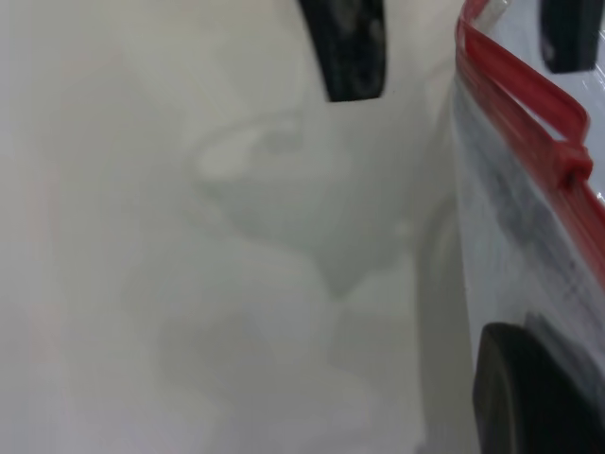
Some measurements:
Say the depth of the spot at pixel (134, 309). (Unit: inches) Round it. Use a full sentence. The distance between the lens and the spot at pixel (134, 309) is 11 inches.
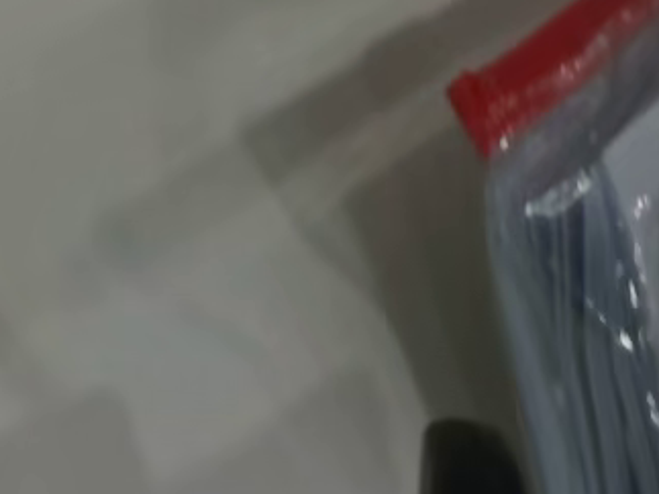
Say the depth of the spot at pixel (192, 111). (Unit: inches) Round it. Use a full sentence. The distance between the lens and the spot at pixel (192, 111) is 7 inches.
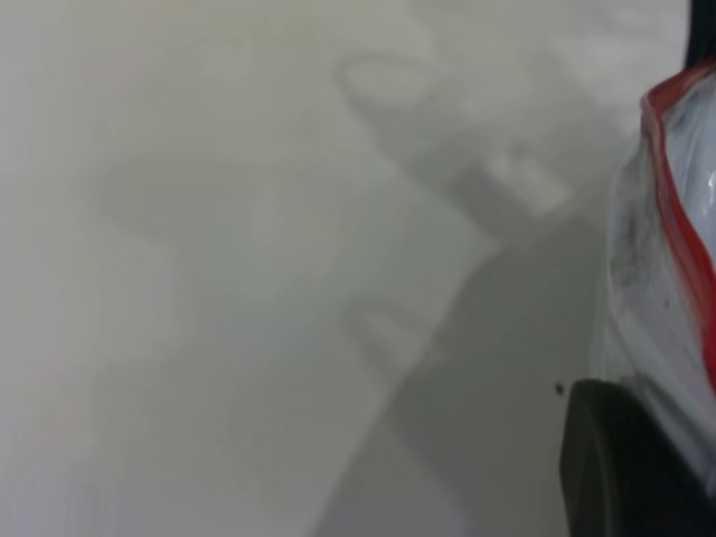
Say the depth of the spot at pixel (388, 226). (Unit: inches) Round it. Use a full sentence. The distance between the lens and the spot at pixel (388, 226) is 12 inches.
